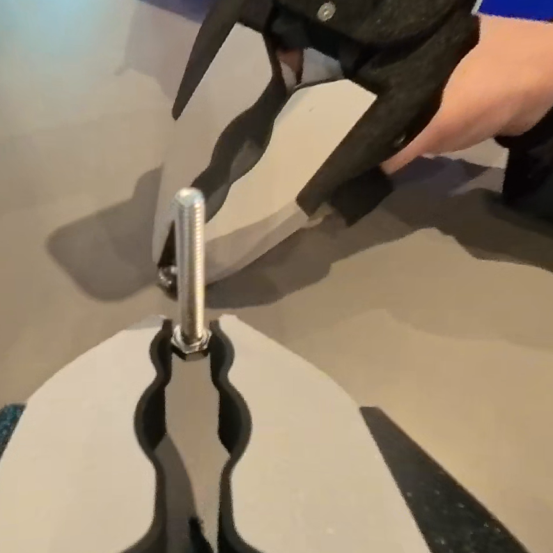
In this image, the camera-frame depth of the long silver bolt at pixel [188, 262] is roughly 0.107 m.
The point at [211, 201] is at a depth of 0.218 m.
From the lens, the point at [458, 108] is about 0.220 m away.
